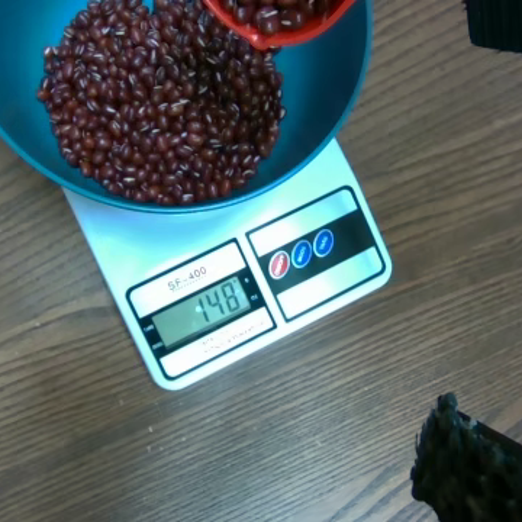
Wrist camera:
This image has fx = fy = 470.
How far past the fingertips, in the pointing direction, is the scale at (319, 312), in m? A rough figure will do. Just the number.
0.16
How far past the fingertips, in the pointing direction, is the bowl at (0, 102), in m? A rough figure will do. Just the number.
0.13
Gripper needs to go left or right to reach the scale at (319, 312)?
right
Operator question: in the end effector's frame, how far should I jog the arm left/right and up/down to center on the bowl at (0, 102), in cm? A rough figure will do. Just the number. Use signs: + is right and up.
-8, 5
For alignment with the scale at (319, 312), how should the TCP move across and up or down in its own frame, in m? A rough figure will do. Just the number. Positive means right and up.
0.07, -0.07
